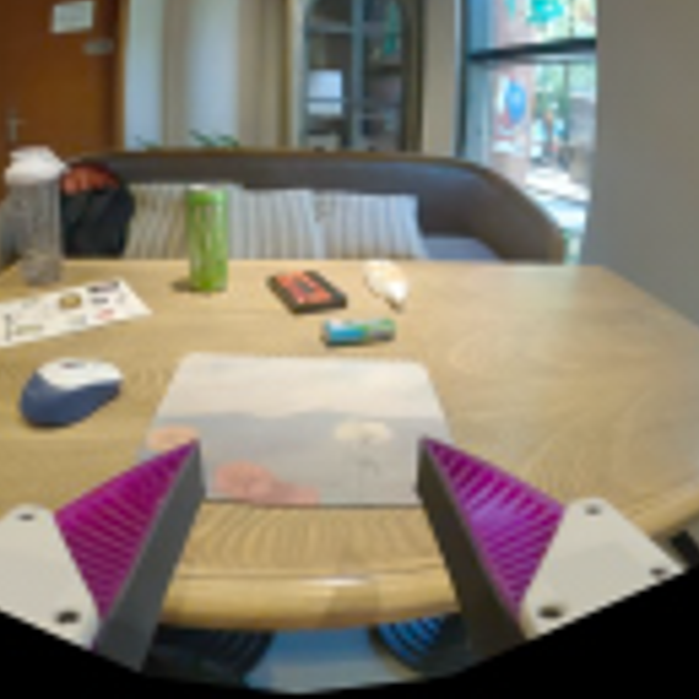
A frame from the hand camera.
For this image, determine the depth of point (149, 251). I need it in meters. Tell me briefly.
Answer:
Point (149, 251) sits about 1.40 m away.
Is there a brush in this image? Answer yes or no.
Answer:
No
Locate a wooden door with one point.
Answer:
(29, 56)
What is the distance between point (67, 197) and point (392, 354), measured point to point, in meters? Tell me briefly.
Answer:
The distance is about 1.47 m.
